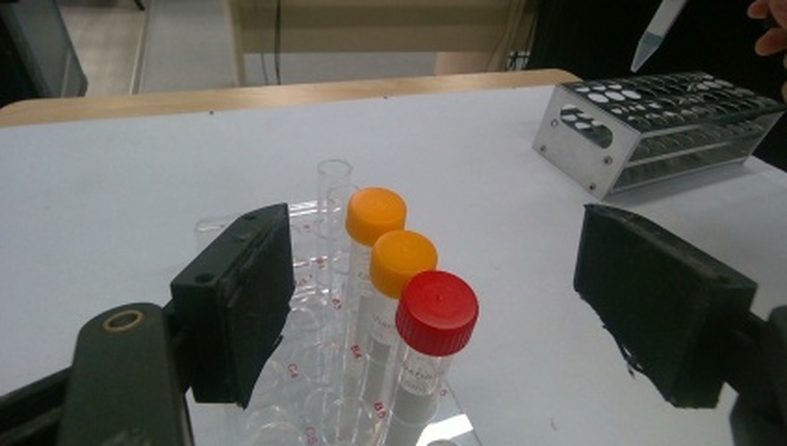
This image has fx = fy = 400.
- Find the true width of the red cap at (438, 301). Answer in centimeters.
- about 2.0 centimeters
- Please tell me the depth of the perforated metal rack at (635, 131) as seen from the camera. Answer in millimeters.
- about 337 millimeters
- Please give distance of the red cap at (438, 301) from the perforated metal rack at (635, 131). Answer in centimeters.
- about 31.7 centimeters
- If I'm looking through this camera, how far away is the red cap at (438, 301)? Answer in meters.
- about 0.104 meters
